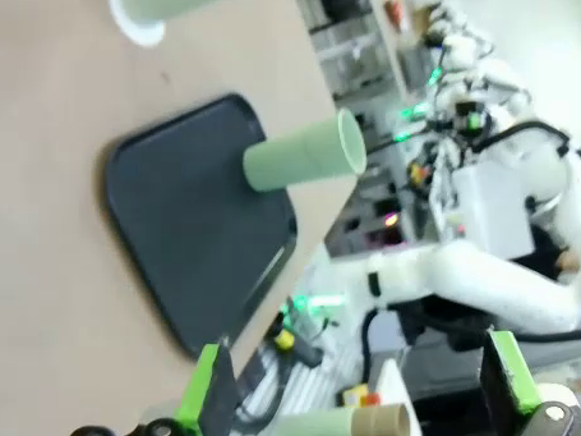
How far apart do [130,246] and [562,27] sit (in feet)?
16.061

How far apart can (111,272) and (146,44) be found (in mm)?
277

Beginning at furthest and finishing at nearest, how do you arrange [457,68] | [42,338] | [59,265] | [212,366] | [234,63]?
[457,68] > [234,63] > [59,265] > [42,338] > [212,366]

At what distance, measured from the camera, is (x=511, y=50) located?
4223mm

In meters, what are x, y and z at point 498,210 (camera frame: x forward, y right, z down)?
(2.270, 1.080, -0.031)

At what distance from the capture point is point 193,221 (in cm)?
54.2

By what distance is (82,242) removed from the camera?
15.57 inches

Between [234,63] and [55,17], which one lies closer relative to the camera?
[55,17]

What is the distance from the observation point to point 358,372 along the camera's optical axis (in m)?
1.233

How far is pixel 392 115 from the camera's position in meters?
2.401

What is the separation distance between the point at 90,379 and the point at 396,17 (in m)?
2.307

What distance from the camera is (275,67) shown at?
83.2cm

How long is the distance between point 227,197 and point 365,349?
66.9 centimetres

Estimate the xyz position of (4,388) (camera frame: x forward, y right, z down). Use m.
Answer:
(0.291, -0.217, 0.130)

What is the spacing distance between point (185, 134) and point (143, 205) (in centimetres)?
12.6

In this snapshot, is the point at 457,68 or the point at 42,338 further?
the point at 457,68

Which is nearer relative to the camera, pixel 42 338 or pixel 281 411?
pixel 42 338

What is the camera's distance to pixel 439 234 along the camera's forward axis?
2314 mm

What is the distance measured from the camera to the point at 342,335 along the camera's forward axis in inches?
42.59

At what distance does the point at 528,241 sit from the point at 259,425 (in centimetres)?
181.7

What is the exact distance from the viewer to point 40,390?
320 mm

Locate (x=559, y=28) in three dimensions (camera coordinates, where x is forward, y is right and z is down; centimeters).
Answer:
(390.2, 271.0, -189.5)

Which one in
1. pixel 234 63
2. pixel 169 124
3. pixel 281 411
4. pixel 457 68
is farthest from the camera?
pixel 457 68
